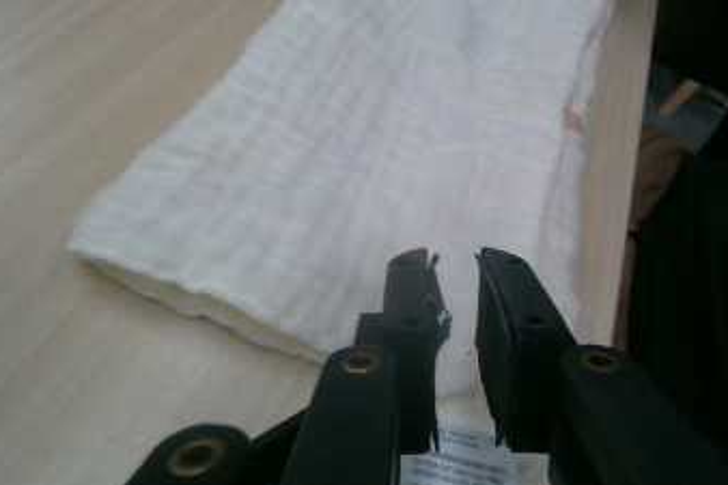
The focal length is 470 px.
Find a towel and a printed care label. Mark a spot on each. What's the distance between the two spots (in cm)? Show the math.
Towel: at (380, 141), depth ≈ 17.7 cm
Printed care label: at (457, 481), depth ≈ 12.5 cm
Gap across the image ≈ 10.7 cm
Depth gap = 17.7 − 12.5 = 5.2 cm
Distance = √(gap across the image² + depth gap²) = √(10.7² + 5.2²) = 11.9 cm
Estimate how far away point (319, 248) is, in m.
0.149
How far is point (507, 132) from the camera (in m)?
0.198
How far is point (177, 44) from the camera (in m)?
0.176
